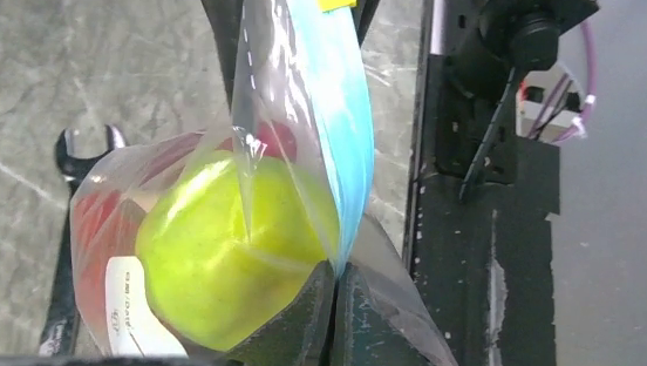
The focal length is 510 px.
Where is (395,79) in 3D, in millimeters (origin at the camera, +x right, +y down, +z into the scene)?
(64, -89, 442)

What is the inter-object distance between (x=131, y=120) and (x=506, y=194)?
299 millimetres

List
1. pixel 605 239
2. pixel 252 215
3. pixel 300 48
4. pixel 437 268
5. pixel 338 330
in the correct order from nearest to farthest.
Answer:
1. pixel 338 330
2. pixel 300 48
3. pixel 252 215
4. pixel 437 268
5. pixel 605 239

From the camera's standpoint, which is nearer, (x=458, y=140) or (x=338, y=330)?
(x=338, y=330)

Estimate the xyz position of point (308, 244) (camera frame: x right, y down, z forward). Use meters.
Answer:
(-0.004, 0.018, 0.144)

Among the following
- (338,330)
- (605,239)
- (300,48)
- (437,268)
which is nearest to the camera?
(338,330)

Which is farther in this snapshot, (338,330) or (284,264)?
(284,264)

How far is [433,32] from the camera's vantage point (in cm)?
46.1

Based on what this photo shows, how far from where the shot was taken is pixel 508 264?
38.2 cm

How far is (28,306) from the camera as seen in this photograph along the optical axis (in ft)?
1.09

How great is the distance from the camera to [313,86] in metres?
0.12

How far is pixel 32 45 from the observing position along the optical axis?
15.99 inches

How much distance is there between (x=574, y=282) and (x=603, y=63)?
0.757 feet

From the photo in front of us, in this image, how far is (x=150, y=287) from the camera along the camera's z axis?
156mm

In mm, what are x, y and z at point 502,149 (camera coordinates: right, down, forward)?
(151, -28, 416)

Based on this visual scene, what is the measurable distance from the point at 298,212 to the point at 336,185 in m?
0.02

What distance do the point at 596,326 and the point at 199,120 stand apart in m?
0.35

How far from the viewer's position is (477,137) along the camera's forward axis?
1.353 feet

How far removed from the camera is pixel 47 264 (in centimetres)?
34.3

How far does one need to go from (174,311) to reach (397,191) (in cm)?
27.0

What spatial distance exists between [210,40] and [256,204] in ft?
1.04

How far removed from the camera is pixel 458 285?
1.224ft

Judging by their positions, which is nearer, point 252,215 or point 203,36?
point 252,215
